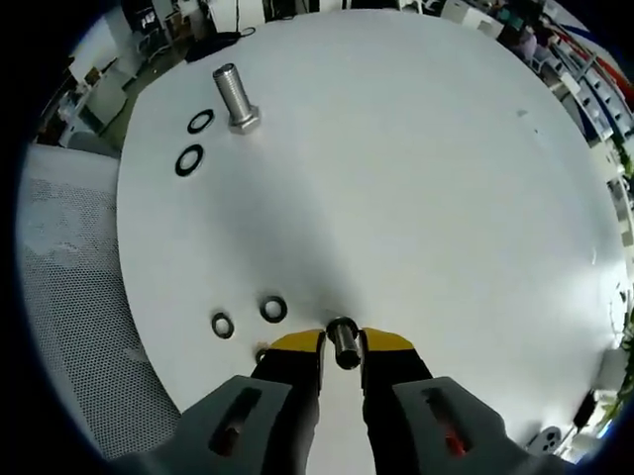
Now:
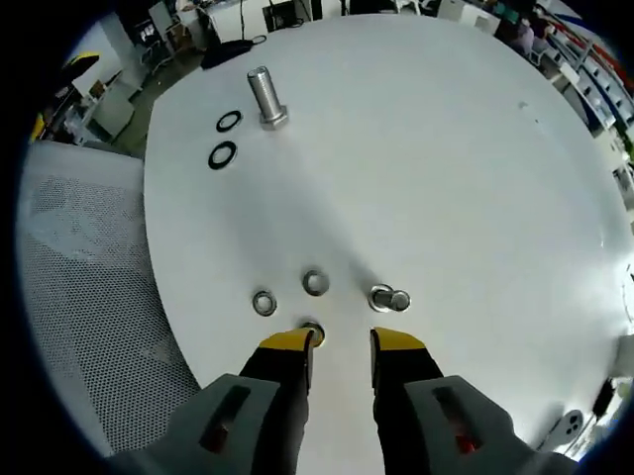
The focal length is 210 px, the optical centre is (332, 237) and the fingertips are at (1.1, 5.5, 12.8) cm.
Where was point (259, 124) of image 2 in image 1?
[227, 126]
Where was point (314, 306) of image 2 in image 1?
[271, 331]
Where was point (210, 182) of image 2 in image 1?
[177, 189]
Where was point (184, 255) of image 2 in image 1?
[151, 267]
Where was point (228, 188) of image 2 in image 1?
[193, 196]
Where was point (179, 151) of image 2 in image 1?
[152, 153]
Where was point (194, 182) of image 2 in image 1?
[162, 188]
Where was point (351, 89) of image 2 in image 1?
[333, 88]
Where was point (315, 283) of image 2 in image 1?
[272, 310]
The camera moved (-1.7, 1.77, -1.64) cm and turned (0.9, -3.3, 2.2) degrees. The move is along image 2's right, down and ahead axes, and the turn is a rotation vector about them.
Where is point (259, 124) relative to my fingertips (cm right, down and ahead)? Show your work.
Match in image 1: (227, 126)
Lens distortion: too large to triangulate
Estimated depth ~ 18.8 cm
Right of the camera ~ -7.8 cm
Down from the camera ~ -12.0 cm
Offset = (right, down, depth) - fingertips = (-7.8, -12.0, 18.8) - (1.1, 5.5, 12.8) = (-8.9, -17.5, 6.0) cm
Would closing now pinch that exact spot? no
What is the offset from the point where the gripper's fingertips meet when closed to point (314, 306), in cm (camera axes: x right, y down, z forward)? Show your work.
Match in image 1: (271, 331)
Lens distortion: too large to triangulate
Estimated depth ~ 14.1 cm
Right of the camera ~ -1.3 cm
Down from the camera ~ 4.8 cm
Offset = (right, down, depth) - fingertips = (-1.3, 4.8, 14.1) - (1.1, 5.5, 12.8) = (-2.4, -0.7, 1.3) cm
Would closing now pinch that exact spot? maybe
